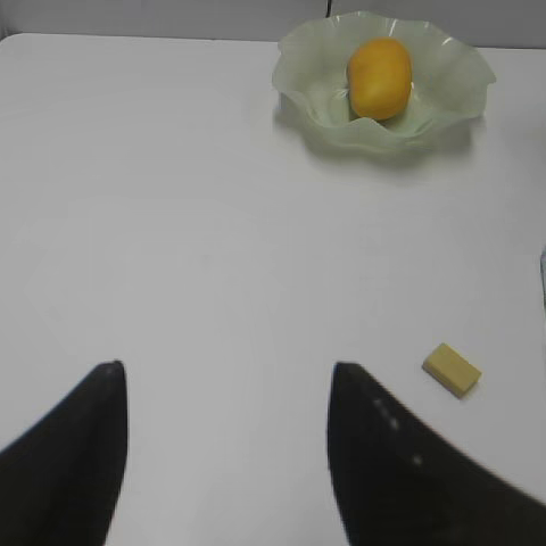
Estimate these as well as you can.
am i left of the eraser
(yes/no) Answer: yes
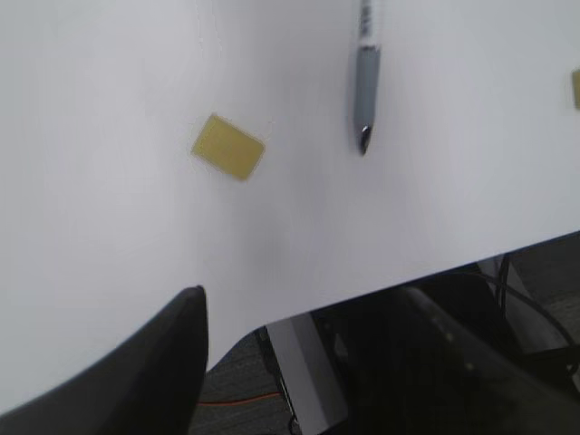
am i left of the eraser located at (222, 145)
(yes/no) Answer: no
